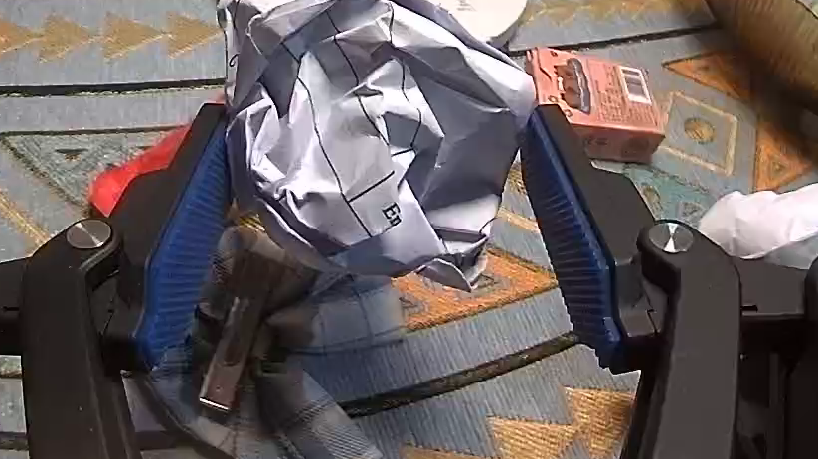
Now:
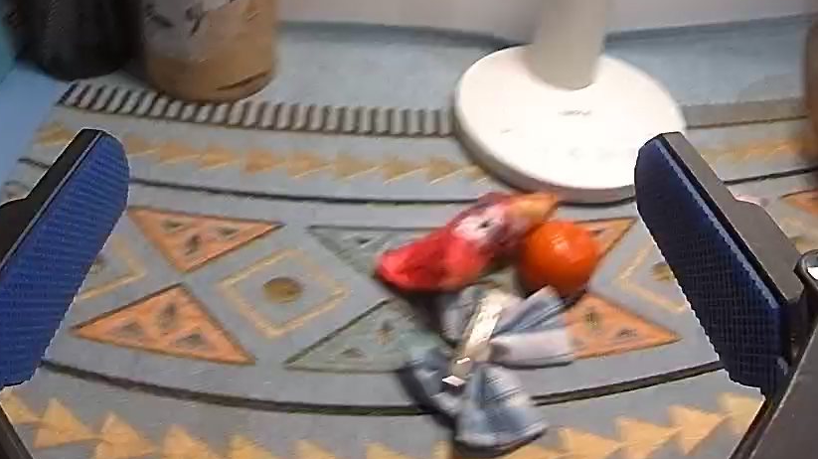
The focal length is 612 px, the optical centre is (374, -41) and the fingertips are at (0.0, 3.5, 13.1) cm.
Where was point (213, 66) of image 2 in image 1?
out of view
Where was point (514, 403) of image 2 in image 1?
[321, 425]
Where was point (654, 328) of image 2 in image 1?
[521, 268]
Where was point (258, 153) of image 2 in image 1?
out of view
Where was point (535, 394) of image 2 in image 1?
[352, 399]
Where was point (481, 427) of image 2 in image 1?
out of view
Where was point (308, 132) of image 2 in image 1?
out of view
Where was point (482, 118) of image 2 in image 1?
out of view
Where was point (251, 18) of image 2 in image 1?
out of view
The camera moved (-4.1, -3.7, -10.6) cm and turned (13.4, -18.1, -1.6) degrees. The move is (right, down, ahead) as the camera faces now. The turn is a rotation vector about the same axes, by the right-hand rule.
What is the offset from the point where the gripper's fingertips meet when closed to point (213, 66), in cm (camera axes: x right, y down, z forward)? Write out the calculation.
Same point in image 1: out of view, so can't triangulate
Depth ~ 37.7 cm
Right of the camera ~ -10.3 cm
Down from the camera ~ 6.8 cm
Offset = (right, down, depth) - fingertips = (-10.3, 6.8, 37.7) - (0.0, 3.5, 13.1) = (-10.3, 3.3, 24.6) cm
Between the fingers? no
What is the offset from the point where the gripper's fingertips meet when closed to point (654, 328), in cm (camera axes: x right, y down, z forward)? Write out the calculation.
Same point in image 1: (521, 268)
Lens distortion: too large to triangulate
Depth ~ 23.5 cm
Right of the camera ~ 13.6 cm
Down from the camera ~ 18.0 cm
Offset = (right, down, depth) - fingertips = (13.6, 18.0, 23.5) - (0.0, 3.5, 13.1) = (13.6, 14.5, 10.4) cm
Between the fingers? no
